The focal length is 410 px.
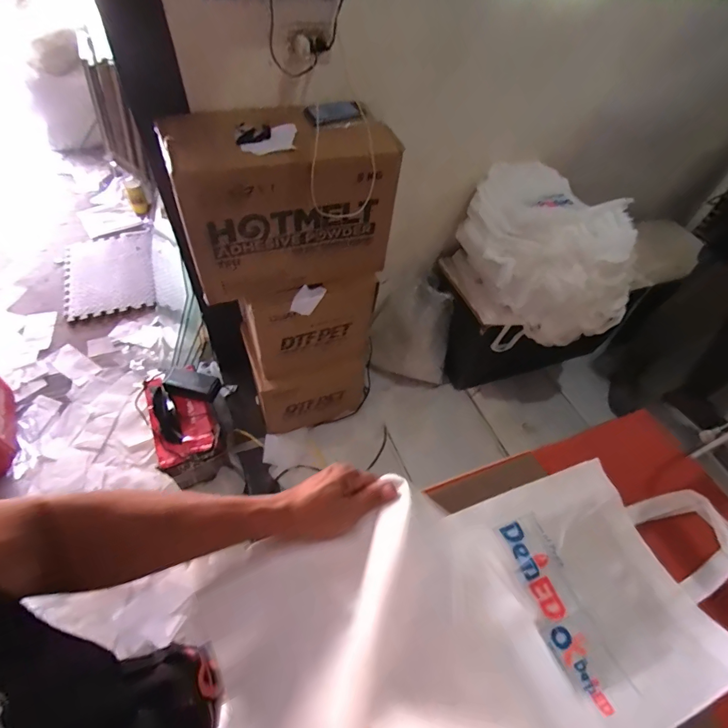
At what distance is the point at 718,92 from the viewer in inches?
65.51

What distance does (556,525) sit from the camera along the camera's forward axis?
1.937 ft

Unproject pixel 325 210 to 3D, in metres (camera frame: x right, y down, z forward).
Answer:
(-0.098, -0.390, 1.032)

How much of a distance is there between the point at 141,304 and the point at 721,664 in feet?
7.26

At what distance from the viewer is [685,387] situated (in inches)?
70.28

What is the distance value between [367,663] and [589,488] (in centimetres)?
46.6

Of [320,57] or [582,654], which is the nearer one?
[582,654]

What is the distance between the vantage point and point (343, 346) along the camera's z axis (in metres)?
1.38

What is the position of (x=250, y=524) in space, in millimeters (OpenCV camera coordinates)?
(-119, 168, 424)

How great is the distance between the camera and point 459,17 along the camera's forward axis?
1.10 meters

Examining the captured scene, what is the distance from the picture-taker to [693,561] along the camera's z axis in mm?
588

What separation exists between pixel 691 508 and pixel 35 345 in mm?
2329

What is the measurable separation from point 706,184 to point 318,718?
2629 mm

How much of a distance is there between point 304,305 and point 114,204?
189.4 centimetres

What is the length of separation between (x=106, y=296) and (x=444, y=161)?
1.67 metres

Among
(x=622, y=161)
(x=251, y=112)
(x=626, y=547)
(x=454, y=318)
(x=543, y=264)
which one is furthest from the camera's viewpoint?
(x=622, y=161)

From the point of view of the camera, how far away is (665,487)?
2.145ft

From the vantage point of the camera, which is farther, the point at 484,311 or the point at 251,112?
the point at 484,311

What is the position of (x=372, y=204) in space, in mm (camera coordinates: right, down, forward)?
(21, -420, 1065)

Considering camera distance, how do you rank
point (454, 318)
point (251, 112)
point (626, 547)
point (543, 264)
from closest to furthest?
point (626, 547), point (251, 112), point (543, 264), point (454, 318)

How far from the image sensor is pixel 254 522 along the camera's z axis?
0.43 m

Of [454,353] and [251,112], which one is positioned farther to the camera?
[454,353]

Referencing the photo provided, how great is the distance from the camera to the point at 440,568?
14.18 inches
